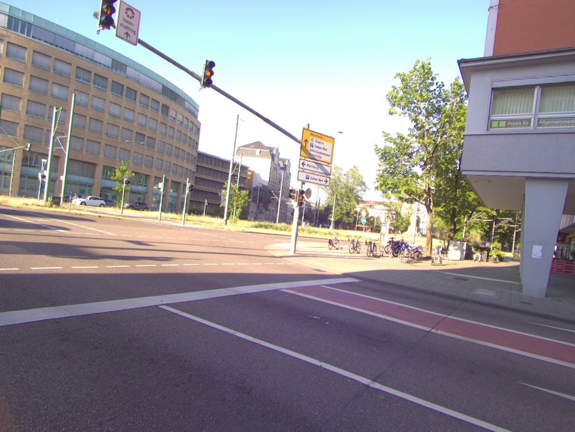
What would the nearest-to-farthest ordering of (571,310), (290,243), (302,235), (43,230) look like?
(571,310)
(43,230)
(290,243)
(302,235)

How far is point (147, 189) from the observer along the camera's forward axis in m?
72.3

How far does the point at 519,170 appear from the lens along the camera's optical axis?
12122 mm

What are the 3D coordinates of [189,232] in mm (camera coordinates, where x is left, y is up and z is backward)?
(6101, -990, -22697)

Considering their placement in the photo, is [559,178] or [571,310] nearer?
[571,310]

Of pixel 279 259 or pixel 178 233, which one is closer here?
pixel 279 259

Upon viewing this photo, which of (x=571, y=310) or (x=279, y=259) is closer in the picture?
(x=571, y=310)

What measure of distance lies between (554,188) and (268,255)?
1125 centimetres

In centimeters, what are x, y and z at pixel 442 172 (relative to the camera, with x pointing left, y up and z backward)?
(-1381, 370, -3087)

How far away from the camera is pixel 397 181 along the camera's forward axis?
26.5 m

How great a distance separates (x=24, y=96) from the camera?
54535 millimetres

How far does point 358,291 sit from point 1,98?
63080mm

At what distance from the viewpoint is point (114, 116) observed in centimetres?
6438

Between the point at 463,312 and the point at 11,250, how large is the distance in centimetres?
1084

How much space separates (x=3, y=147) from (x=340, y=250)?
54456 mm

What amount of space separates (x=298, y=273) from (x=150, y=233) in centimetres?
1006

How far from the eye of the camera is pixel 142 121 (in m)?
69.3

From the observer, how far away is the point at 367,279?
12.2 m

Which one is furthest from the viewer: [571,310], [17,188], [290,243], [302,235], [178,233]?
[17,188]

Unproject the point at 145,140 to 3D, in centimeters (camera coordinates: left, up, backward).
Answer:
(2688, 1369, -7009)

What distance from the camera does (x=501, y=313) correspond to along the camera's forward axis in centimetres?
918

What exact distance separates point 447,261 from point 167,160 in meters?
63.7

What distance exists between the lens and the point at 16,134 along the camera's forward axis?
5431 centimetres
